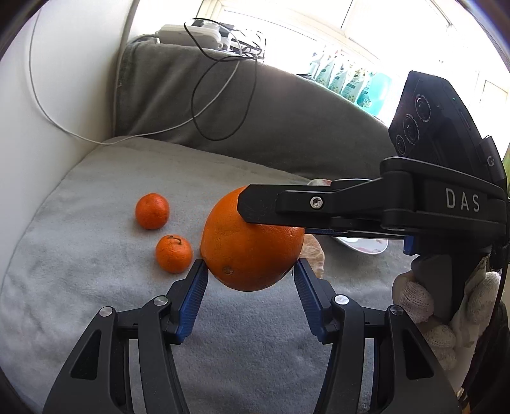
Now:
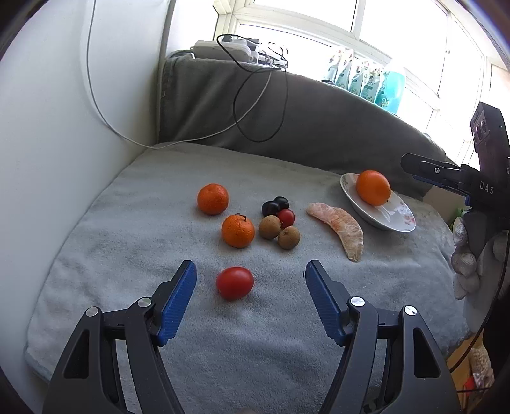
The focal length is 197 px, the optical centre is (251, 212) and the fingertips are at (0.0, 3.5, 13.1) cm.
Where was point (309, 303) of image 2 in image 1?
[249, 342]
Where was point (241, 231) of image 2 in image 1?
[174, 258]
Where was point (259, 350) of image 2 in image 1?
[190, 392]
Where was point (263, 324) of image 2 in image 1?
[195, 364]
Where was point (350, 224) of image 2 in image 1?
[310, 245]
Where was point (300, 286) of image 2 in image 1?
[241, 322]
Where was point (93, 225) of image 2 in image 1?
[36, 238]
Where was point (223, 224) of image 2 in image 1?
[157, 246]
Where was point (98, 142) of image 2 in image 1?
[39, 141]
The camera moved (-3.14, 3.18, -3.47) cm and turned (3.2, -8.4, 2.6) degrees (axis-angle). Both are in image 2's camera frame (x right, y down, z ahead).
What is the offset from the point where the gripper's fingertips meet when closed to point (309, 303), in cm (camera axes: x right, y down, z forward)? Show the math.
Same point in image 1: (249, 342)
Lens distortion: too large to triangulate
Estimated depth ~ 17.0 cm
Right of the camera ~ 5.6 cm
Down from the camera ~ 8.9 cm
Offset = (right, down, depth) - fingertips = (5.6, 8.9, 17.0) - (0.0, 3.5, 13.1) = (5.6, 5.4, 3.9) cm
Between the fingers? no
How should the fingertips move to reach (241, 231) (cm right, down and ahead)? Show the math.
Same point in image 1: (174, 258)
Lens distortion: too large to triangulate
Estimated depth ~ 20.0 cm
Right of the camera = (x - centre x) * depth / focal length = (241 - 251) * 20.0 / 197 = -1.0 cm
Down from the camera = (y - centre y) * depth / focal length = (231 - 212) * 20.0 / 197 = 1.9 cm
Offset = (right, down, depth) - fingertips = (-1.0, 1.9, 20.0) - (0.0, 3.5, 13.1) = (-1.0, -1.6, 6.9) cm
Between the fingers? no
